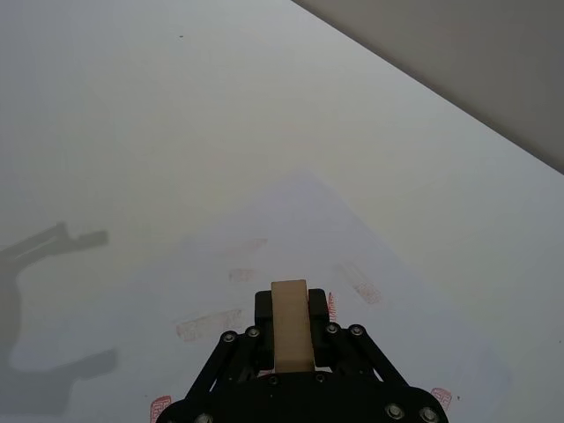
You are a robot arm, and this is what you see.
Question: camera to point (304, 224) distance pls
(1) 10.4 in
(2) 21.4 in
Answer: (1)

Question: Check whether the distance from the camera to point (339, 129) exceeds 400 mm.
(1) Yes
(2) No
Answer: (2)

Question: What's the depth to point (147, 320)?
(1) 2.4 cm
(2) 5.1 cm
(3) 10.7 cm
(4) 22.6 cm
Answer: (4)

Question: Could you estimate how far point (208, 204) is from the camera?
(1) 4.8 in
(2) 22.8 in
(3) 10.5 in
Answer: (3)

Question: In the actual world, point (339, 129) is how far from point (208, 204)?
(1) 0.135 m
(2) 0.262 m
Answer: (1)

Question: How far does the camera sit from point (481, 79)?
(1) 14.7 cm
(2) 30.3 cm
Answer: (2)

